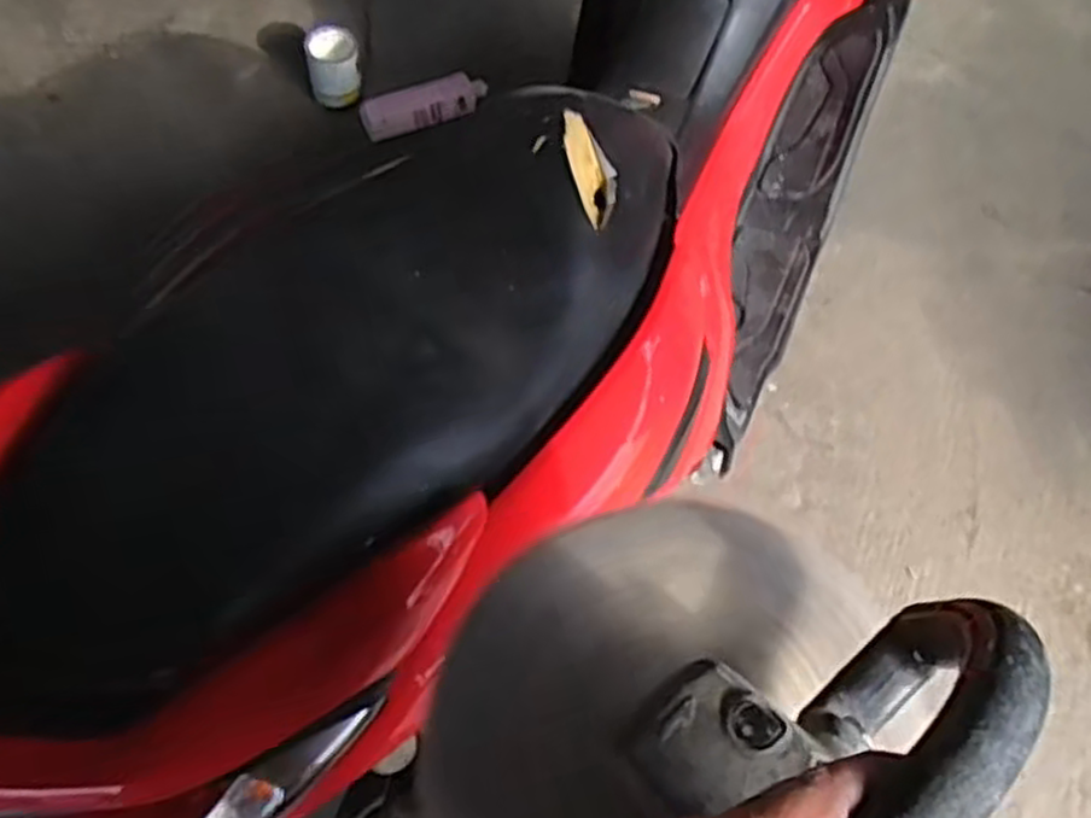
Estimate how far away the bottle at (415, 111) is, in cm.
180.7
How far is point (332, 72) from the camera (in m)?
1.742
